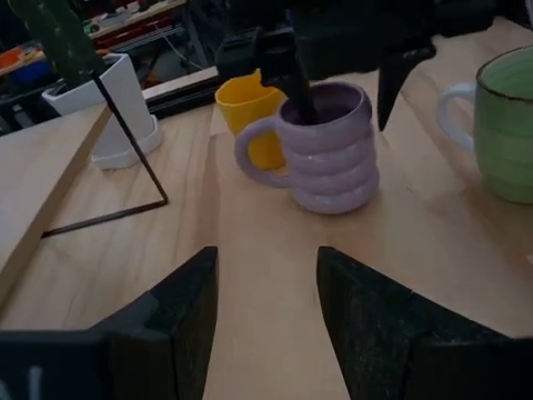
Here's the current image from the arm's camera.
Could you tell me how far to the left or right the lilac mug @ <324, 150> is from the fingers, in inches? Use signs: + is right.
2.3
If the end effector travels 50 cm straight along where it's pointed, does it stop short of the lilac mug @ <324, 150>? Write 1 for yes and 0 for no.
0
